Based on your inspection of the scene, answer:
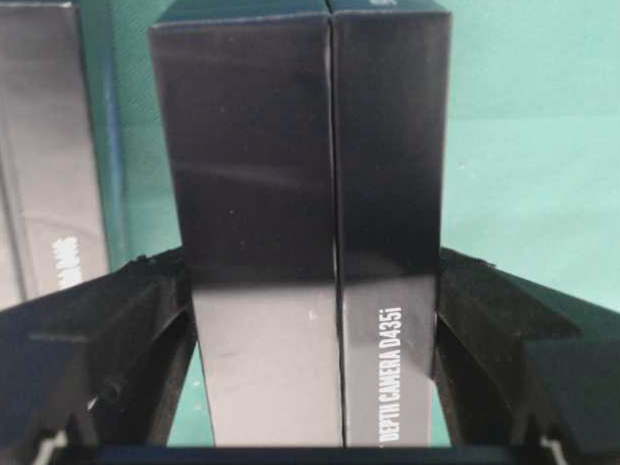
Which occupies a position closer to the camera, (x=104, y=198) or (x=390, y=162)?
(x=390, y=162)

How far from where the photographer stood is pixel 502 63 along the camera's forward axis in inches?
10.56

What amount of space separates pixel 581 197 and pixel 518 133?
0.180ft

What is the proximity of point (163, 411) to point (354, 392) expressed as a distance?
4.2cm

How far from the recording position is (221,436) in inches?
5.71

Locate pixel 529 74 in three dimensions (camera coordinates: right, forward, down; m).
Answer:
(0.094, 0.274, -0.068)

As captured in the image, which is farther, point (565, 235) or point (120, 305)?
point (565, 235)

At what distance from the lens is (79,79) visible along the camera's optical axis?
149 millimetres

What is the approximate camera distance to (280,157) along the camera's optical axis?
115mm

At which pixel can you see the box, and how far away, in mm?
(293,193), 119 mm

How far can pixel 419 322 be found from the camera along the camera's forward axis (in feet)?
0.44

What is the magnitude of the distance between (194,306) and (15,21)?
0.08 metres

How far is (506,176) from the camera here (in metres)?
0.30

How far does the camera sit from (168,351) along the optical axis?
0.14m

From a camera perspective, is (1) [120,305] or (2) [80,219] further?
(2) [80,219]

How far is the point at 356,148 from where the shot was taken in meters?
0.12

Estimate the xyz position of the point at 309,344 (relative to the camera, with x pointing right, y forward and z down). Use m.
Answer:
(0.000, 0.135, 0.024)

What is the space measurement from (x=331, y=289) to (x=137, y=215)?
0.525 feet
